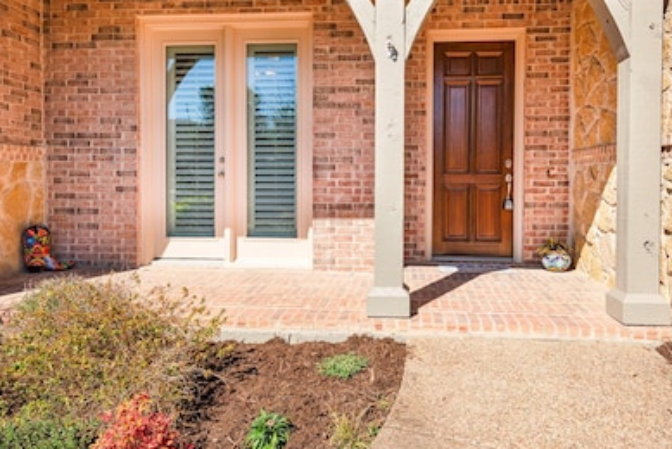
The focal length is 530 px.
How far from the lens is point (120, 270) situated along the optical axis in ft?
18.6

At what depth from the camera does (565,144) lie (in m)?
5.38

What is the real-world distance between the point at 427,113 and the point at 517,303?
7.85 feet

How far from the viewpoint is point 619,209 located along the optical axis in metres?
3.71

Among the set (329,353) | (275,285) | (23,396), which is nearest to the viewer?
(23,396)

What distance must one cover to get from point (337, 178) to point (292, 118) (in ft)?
2.68

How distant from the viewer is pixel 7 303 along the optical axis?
175 inches

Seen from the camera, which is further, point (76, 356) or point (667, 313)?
point (667, 313)

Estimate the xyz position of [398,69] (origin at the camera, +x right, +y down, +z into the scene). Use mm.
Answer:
(454, -1119, 3712)

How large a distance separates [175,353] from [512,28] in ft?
14.9

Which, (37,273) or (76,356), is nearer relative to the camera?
(76,356)

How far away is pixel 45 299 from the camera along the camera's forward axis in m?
3.52

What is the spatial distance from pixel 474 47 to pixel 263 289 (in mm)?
3364

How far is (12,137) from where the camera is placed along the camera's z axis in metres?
5.38

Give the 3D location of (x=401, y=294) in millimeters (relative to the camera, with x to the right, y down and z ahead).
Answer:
(481, 493, 3816)

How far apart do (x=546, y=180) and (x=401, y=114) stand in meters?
2.48

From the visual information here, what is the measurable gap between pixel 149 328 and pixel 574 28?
15.8 ft

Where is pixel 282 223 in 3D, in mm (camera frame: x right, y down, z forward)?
(-552, -23, 5654)

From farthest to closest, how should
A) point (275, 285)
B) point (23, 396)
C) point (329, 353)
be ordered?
1. point (275, 285)
2. point (329, 353)
3. point (23, 396)

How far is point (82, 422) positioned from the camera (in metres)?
2.44

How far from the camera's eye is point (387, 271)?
387 centimetres

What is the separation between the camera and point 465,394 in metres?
2.87
